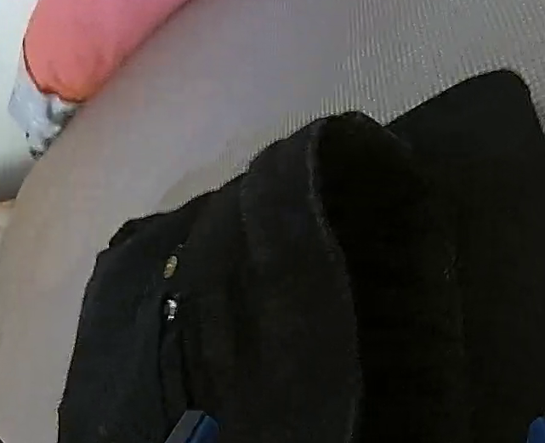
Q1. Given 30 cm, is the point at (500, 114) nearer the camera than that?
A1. yes

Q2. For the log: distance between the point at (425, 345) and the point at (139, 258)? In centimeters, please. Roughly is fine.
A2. 19 cm or so.

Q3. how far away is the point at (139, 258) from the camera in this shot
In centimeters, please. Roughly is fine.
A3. 29 cm, roughly.

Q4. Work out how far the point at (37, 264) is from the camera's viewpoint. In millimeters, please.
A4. About 539 mm.

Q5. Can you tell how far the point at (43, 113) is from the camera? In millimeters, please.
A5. 655 mm or so.

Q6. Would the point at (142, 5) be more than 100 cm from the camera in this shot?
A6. no

